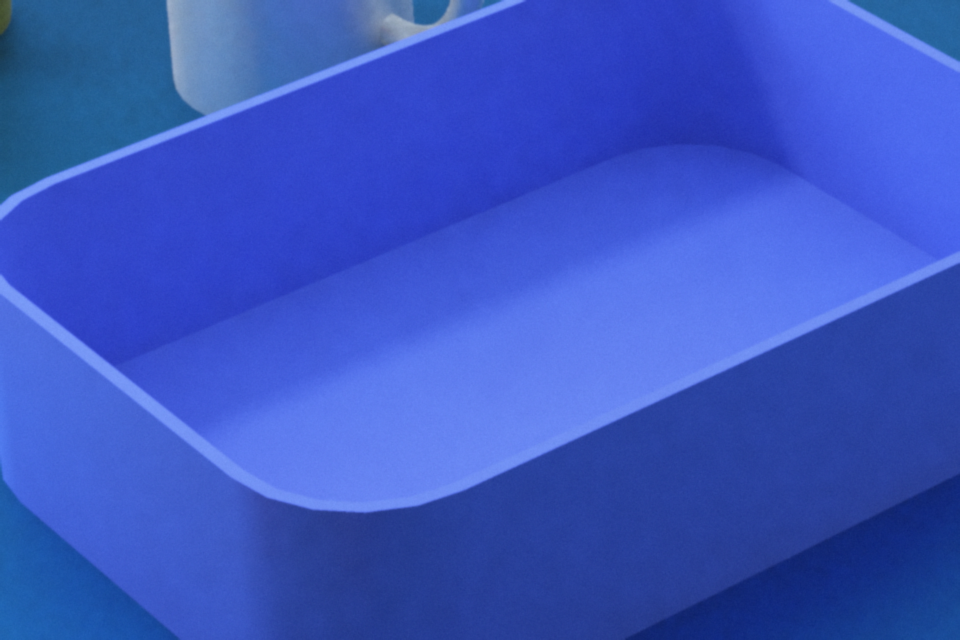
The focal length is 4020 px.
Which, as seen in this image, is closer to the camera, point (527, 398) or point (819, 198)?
point (527, 398)

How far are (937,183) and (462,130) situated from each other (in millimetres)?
140

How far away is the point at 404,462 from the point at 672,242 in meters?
0.134

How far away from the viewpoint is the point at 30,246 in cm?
109.8

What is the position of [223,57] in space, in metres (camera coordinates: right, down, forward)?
(-0.079, -0.081, 1.244)

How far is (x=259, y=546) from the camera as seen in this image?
97.9cm

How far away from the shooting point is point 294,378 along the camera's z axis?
1129 mm

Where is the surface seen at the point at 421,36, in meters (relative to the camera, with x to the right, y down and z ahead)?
(-0.017, -0.082, 1.159)

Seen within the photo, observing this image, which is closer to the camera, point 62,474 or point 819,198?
point 62,474

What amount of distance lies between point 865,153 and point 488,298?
120mm

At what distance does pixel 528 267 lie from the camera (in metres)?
1.174

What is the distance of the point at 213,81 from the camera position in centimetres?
125.2

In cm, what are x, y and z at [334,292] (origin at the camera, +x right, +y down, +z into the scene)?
(-4.2, -0.8, 116.6)

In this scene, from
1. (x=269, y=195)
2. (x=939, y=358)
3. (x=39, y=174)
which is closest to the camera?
(x=939, y=358)

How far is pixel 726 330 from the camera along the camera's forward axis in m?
1.142

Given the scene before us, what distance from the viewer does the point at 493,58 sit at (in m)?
1.177

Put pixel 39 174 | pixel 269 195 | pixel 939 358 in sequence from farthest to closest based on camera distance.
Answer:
pixel 39 174
pixel 269 195
pixel 939 358

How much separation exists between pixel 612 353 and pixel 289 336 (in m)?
0.093

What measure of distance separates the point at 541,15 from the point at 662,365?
12.0 cm

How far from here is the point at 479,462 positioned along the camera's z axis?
109.1 centimetres

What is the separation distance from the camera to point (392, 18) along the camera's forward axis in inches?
49.15

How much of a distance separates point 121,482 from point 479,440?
4.56 inches

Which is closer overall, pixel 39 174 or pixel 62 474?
pixel 62 474
